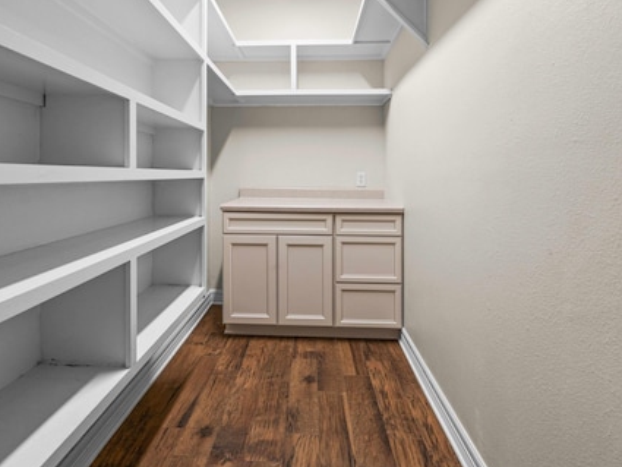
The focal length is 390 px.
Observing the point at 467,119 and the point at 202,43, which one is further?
the point at 202,43

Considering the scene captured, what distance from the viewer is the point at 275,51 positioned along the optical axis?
2.92 m

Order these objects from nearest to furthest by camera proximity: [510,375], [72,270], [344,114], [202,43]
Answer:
1. [72,270]
2. [510,375]
3. [202,43]
4. [344,114]

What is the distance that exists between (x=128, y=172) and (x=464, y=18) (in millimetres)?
1319

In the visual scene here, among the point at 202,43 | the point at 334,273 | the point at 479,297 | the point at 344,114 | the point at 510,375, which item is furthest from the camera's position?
the point at 344,114

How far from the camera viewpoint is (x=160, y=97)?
2.00 metres

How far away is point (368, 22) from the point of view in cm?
242

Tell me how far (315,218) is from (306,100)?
1027 millimetres

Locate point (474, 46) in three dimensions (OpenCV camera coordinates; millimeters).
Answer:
(568, -657, 1334)

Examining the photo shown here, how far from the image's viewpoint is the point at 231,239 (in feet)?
8.36

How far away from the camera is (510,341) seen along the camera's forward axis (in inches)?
45.4

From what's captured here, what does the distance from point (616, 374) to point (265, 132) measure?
2.76 metres

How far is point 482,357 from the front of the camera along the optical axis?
4.41ft

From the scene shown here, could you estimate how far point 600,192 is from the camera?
2.56ft

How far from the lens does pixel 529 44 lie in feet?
3.31

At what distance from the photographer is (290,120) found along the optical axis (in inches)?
122

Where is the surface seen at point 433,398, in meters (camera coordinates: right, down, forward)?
(0.55, 0.74, 1.82)

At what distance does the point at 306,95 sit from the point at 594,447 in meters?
2.51

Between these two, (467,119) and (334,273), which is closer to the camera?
(467,119)

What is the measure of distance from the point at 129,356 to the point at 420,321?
1456 millimetres

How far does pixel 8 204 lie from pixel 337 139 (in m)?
2.38

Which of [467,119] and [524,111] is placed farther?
[467,119]

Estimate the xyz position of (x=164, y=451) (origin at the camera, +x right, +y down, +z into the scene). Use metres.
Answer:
(-0.55, 0.81, 1.49)
